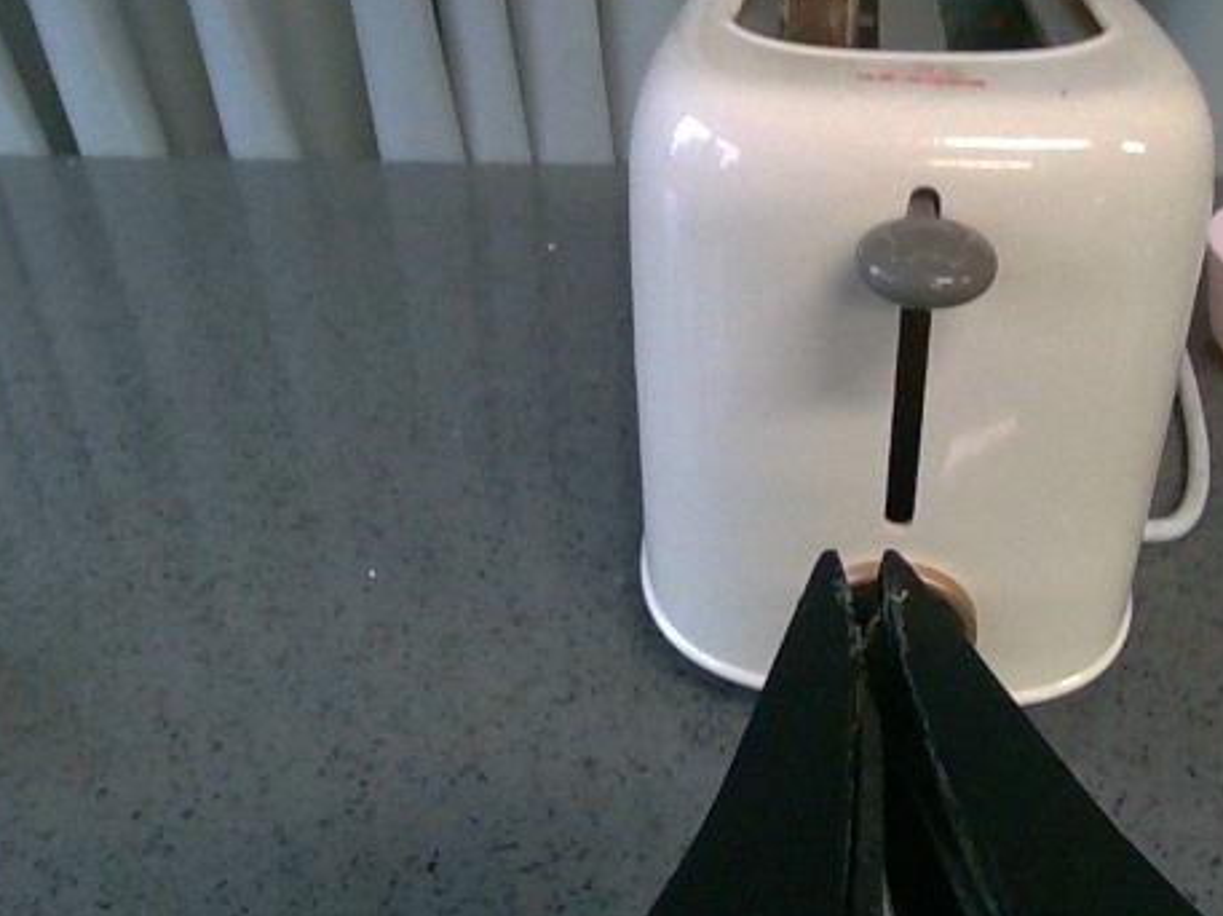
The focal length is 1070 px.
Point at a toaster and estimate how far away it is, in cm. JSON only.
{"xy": [916, 247], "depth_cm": 17.9}
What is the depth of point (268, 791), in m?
0.256
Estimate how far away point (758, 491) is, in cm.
23.6
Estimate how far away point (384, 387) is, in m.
0.416
